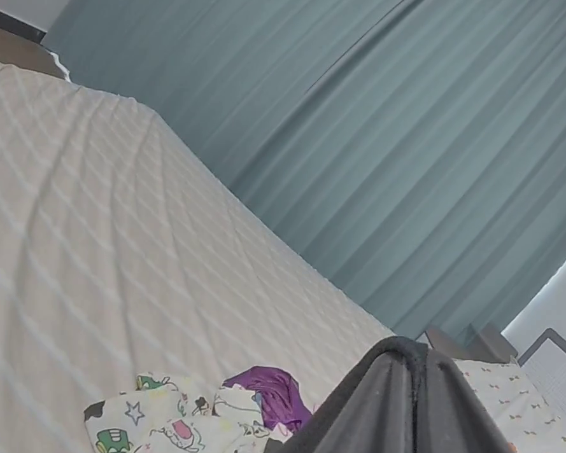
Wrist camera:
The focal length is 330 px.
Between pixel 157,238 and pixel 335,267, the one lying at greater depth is pixel 335,267.
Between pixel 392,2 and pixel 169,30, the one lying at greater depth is pixel 169,30.
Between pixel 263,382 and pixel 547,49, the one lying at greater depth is pixel 547,49.
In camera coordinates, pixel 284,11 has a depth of 1.5 m.
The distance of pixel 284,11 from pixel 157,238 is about 1.3 m.
